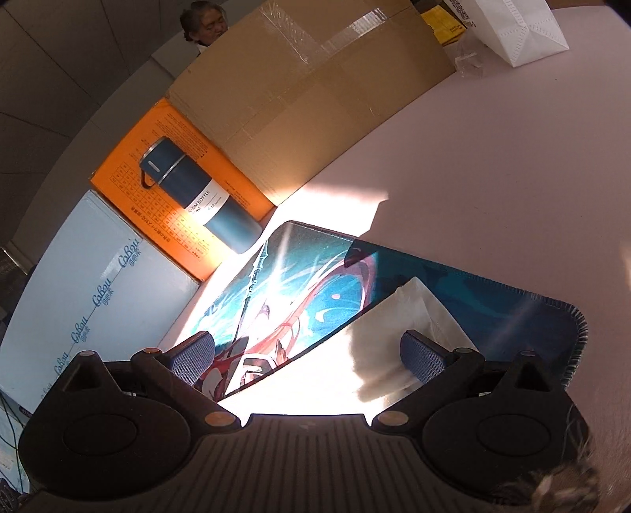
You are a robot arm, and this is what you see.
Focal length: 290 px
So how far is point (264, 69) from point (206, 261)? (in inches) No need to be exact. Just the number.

13

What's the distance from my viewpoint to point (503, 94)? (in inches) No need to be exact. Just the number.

9

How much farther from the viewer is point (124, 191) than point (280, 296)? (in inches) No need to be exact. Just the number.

5

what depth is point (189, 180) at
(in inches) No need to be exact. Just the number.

15

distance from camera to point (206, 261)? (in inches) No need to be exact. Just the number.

20

